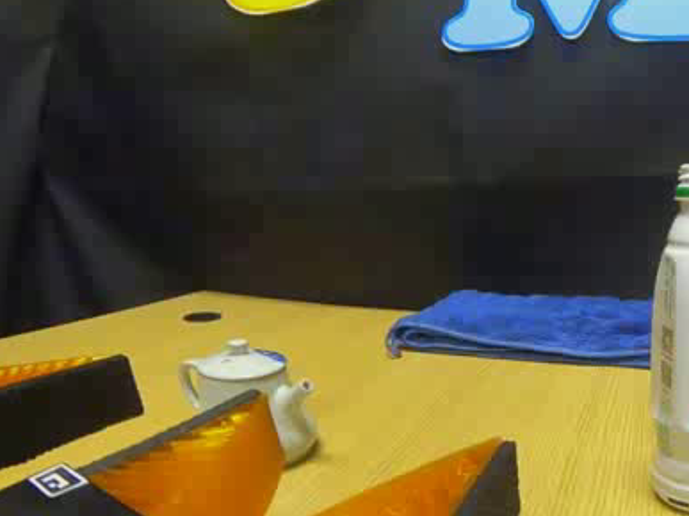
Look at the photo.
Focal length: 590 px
Q: Which sits closer to the camera, the spot at (214,303) or the spot at (673,294), in this frame?
A: It looks like the spot at (673,294) is nearer.
Q: Which has more distance from the camera: the spot at (299,123) or the spot at (575,477)?
A: The spot at (299,123) is farther.
Q: Camera distance of the spot at (326,16)? (Unit: centimeters) No need to be exact.
A: About 72 cm from the camera.
Q: Compute the depth of the spot at (568,449) in camera coordinates. (Unit: centimeters) No need to be exact.
A: 33 cm.
Q: Estimate the distance between the camera and the spot at (518,47). (Unit: centimeters) No need to be exact.
A: I'd say 60 cm.
Q: Based on this photo, what's the distance between the spot at (673,294) and the spot at (518,47)? (Unit: centimeters) No need to be exact.
A: Straight line: 49 cm.
